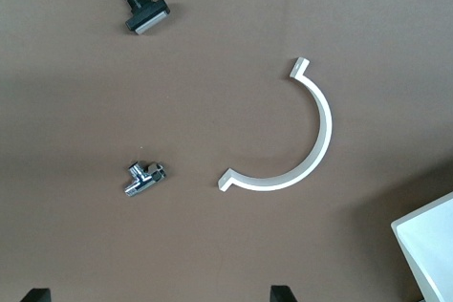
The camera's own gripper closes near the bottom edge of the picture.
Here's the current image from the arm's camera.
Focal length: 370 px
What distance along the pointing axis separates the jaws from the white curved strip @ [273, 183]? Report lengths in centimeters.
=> Around 32.9 centimeters to go.
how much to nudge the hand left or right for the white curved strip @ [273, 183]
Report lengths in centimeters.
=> That's 12.6 centimeters right.
